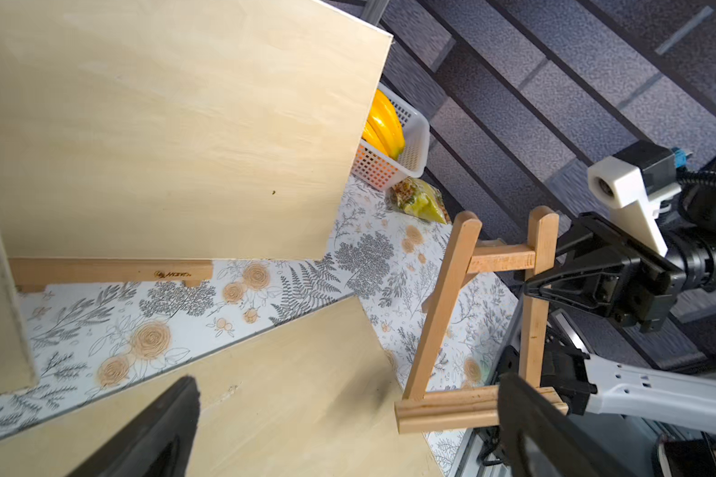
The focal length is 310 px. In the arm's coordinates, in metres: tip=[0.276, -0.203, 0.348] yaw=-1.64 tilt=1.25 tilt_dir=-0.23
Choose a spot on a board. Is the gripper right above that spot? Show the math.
Board: at (169, 89)
Going straight down, the gripper lands at: (210, 476)
Error right in the picture ≈ -0.131 m
Error up in the picture ≈ 0.244 m
Picture right, in the arm's axes = (cos(yaw), sin(yaw)) = (cos(-1.64), sin(-1.64)) = (-0.069, -0.998)
Picture up, in the arm's axes = (-sin(yaw), cos(yaw)) = (0.998, -0.069)
Move = error right × picture right + error up × picture up = -0.131 × (-0.069, -0.998) + 0.244 × (0.998, -0.069) = (0.253, 0.114) m
Goal = tip + move = (0.276, -0.203) + (0.253, 0.114) = (0.529, -0.089) m
Length of the move = √(0.253² + 0.114²) = 0.277 m
Lined up (within 0.02 m)? 0.277 ≥ 0.02, so no
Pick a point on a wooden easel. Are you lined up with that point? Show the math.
Wooden easel: at (427, 412)
Going straight down, the gripper lands at: (210, 476)
Error right in the picture ≈ 0.203 m
Error up in the picture ≈ 0.049 m
Picture right, in the arm's axes = (cos(yaw), sin(yaw)) = (cos(-1.64), sin(-1.64)) = (-0.069, -0.998)
Picture up, in the arm's axes = (-sin(yaw), cos(yaw)) = (0.998, -0.069)
Move = error right × picture right + error up × picture up = 0.203 × (-0.069, -0.998) + 0.049 × (0.998, -0.069) = (0.035, -0.206) m
Goal = tip + move = (0.276, -0.203) + (0.035, -0.206) = (0.311, -0.409) m
Length of the move = √(0.035² + (-0.206)²) = 0.209 m
Lined up (within 0.02 m)? 0.209 ≥ 0.02, so no
